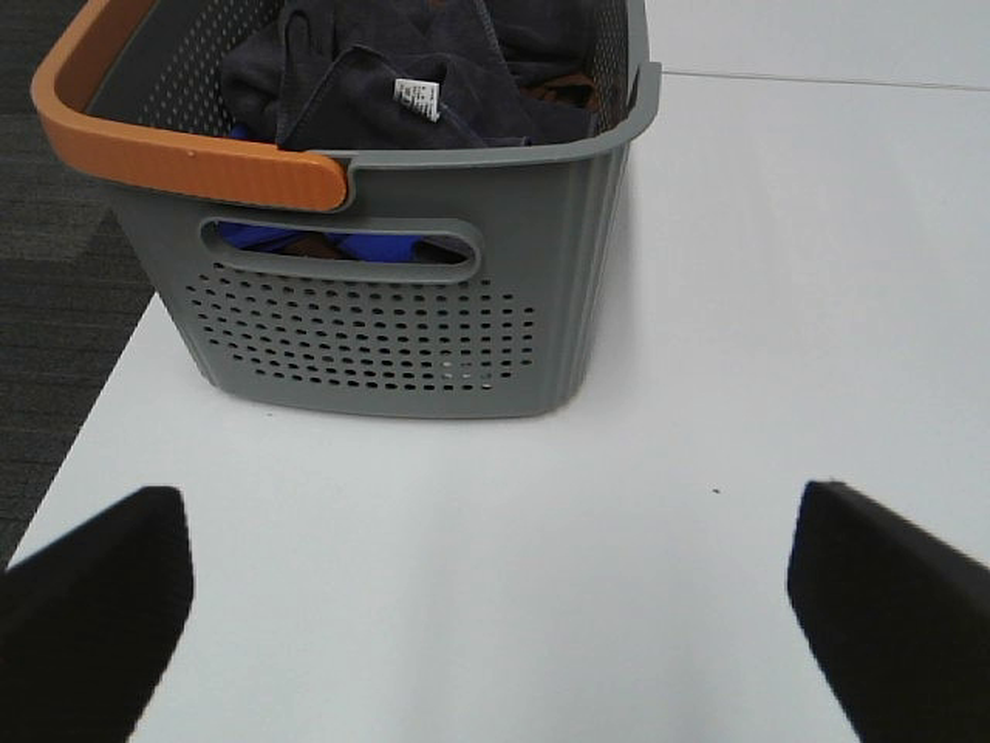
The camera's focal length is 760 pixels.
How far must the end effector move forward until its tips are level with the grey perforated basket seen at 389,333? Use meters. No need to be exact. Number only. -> 0.25
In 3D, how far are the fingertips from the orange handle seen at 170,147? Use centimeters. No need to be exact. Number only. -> 23
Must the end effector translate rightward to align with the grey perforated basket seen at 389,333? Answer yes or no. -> No
